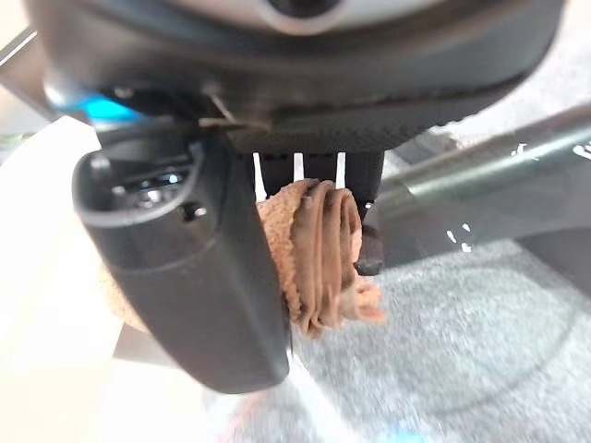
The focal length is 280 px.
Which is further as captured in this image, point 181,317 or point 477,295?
point 477,295

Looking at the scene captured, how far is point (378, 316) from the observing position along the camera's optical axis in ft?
0.361

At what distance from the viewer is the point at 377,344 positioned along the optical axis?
0.489 m

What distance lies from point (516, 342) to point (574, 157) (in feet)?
1.249

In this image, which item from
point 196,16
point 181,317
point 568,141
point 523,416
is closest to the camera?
point 196,16

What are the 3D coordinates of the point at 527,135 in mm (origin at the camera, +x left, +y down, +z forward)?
(-131, -54, 157)

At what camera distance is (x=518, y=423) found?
369 millimetres

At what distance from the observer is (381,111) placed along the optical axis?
54mm

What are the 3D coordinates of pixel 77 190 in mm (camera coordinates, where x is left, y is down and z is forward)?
(39, -7, 51)

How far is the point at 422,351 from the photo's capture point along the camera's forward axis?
17.98 inches

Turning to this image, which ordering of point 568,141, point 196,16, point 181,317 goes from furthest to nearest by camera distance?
point 568,141 → point 181,317 → point 196,16

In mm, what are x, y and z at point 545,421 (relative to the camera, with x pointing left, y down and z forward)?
(-327, 248, 358)

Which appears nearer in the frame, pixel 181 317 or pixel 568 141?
pixel 181 317

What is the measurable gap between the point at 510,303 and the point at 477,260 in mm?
80

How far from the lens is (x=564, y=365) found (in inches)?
14.87

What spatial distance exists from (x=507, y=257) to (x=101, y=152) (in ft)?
1.898

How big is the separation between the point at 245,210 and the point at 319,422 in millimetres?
514

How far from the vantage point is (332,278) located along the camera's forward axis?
9.1 cm

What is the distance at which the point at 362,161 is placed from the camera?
0.115 m

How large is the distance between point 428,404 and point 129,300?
0.491 metres

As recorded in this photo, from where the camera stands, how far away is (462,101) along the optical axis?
5.3 cm

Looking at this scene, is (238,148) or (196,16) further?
(238,148)

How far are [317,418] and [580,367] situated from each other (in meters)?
0.383
